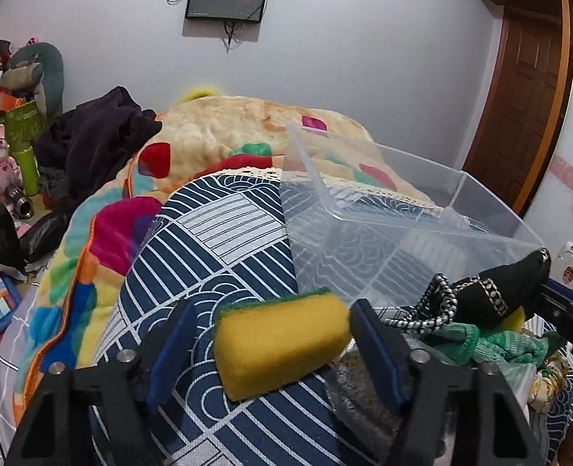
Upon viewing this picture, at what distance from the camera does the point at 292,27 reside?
111.8cm

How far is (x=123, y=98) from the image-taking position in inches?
22.04

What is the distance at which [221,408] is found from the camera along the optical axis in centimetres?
9.9

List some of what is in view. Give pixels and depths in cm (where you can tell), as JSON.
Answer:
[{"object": "colourful blanket", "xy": [206, 148], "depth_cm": 54.1}, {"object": "silvery bag", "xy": [364, 391], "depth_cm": 9.5}, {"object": "dark garment", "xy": [99, 140], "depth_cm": 45.3}, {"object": "blue patterned cloth", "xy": [206, 259], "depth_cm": 17.2}, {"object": "wooden door", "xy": [521, 101]}]

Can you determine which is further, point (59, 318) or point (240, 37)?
point (240, 37)

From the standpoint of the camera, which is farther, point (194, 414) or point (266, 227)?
point (266, 227)

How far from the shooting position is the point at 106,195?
1.423 feet

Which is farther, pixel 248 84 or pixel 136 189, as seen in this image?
pixel 248 84

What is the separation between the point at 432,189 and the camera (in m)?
0.302

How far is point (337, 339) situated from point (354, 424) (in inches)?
1.67

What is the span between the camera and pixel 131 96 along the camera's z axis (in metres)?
1.136

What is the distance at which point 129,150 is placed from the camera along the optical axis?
1.716 feet

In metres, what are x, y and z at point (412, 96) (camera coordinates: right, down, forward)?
(0.898, -0.961, 1.520)

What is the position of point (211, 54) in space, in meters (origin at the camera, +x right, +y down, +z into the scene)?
(-0.392, -0.960, 1.129)

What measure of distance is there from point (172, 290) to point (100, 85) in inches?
61.91

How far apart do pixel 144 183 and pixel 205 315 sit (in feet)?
1.465

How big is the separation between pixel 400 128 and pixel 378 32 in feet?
2.360

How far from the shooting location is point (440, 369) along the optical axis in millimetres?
63
